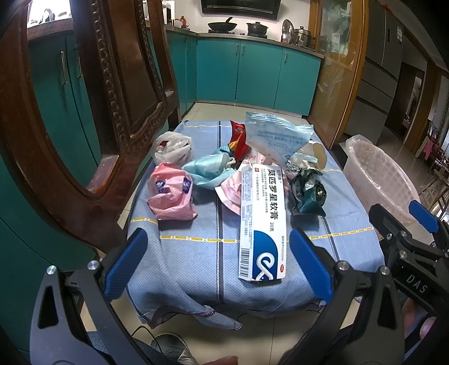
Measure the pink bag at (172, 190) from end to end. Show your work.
Physical span ≈ 7.0 cm
Opposite edges: (172, 219), (173, 167)
Span in pixels = sqrt((173 - 172)^2 + (219 - 167)^2) = 52 px
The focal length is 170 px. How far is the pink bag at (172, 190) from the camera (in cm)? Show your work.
Distance from the camera = focal length * physical span / span in pixels = 170 * 7.0 / 52 = 22.9 cm
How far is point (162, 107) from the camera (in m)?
0.310
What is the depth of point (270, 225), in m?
0.185
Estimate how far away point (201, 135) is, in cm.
42.4
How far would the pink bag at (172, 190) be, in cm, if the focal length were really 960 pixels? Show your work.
Distance from the camera = focal length * physical span / span in pixels = 960 * 7.0 / 52 = 129.2 cm
